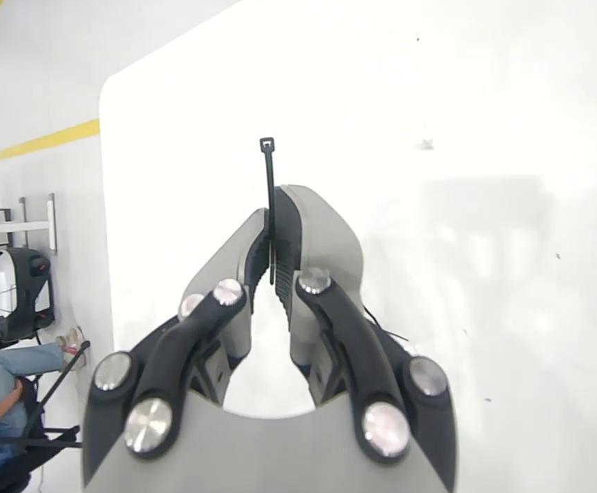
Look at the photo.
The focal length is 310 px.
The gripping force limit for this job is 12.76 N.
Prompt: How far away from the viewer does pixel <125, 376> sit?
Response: approximately 6.9 centimetres

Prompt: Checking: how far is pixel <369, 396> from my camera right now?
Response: approximately 6.8 centimetres

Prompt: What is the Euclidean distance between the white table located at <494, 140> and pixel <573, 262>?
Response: approximately 8.5 centimetres

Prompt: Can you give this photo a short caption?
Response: Gripper holding a black zip tie

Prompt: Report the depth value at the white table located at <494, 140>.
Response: approximately 21.0 centimetres

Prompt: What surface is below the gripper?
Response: It is a smooth white tabletop with a rounded corner.

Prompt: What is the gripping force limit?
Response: 12.76 N

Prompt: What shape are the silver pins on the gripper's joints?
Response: Round, like discs

